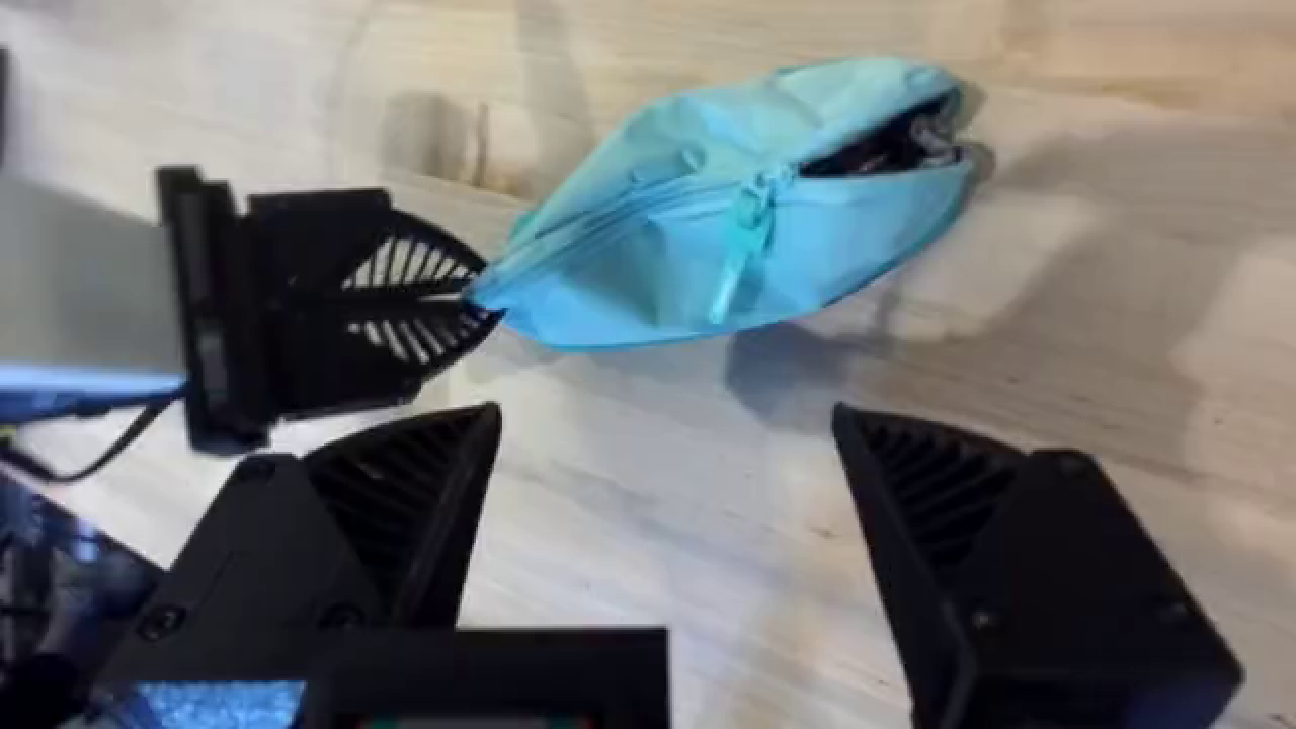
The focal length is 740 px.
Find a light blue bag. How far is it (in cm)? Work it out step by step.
Pixel: (772, 185)
Endpoints: (494, 263), (961, 153)
Size in pixels = sqrt((961 - 494)**2 + (263 - 153)**2) = 480 px
Real size ~ 17.9 cm
Depth = focal length * real size / size in pixels = 740 * 17.9 / 480 = 27.6 cm
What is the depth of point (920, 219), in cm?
27.3
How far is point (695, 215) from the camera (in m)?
0.28
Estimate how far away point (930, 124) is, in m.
0.26
